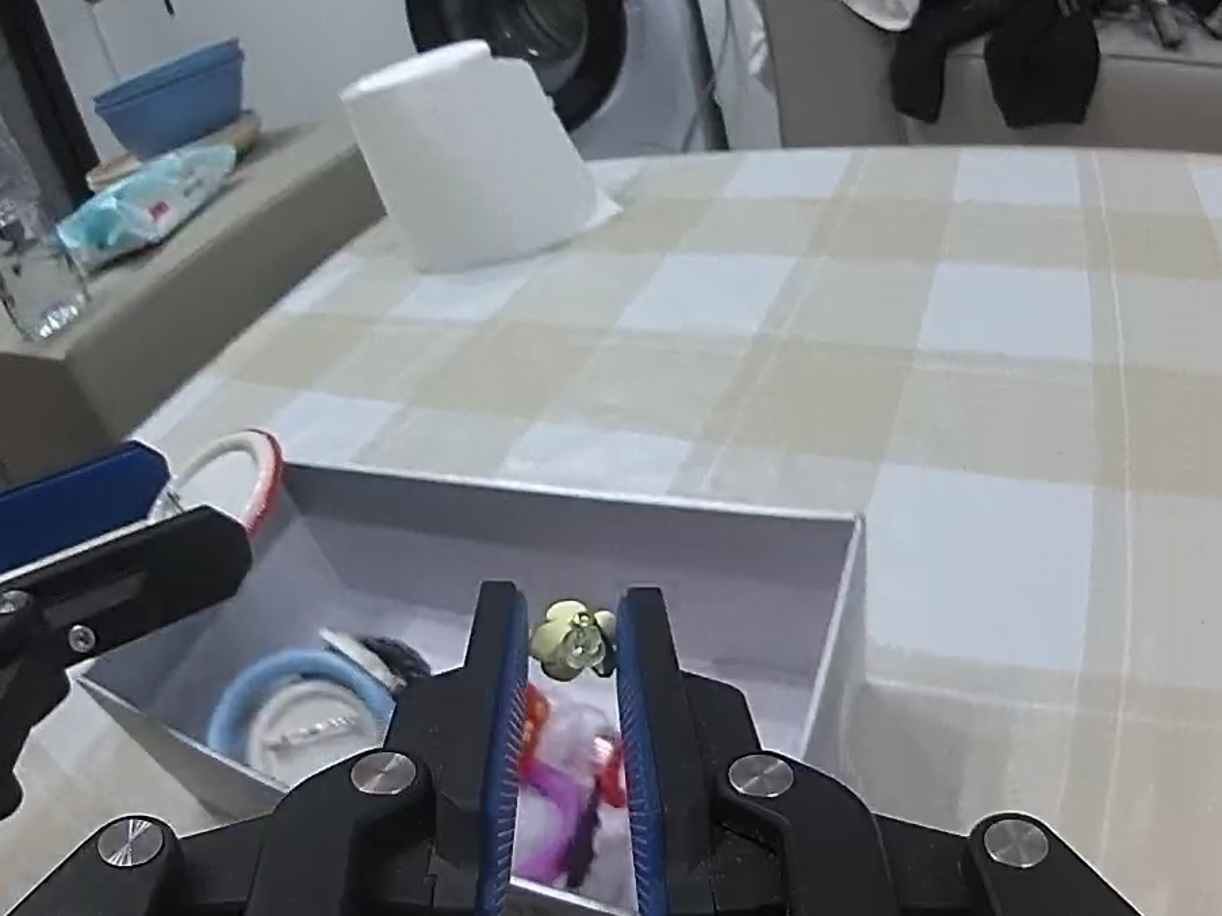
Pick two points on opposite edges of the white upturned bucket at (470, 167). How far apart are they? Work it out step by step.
Physical span ≈ 11.9 cm
Edge pixels: (381, 202), (556, 115)
Span in the image = sqrt((556 - 381)^2 + (202 - 115)^2) = 195 px
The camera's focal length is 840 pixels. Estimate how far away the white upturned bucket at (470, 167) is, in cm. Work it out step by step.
Distance from the camera = focal length * physical span / span in the image = 840 * 11.9 / 195 = 51.3 cm
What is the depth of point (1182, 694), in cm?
16.8
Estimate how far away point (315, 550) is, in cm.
27.2
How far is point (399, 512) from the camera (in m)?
0.240
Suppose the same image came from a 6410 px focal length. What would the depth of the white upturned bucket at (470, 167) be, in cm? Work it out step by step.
Distance from the camera = focal length * physical span / span in the image = 6410 * 11.9 / 195 = 391.2 cm
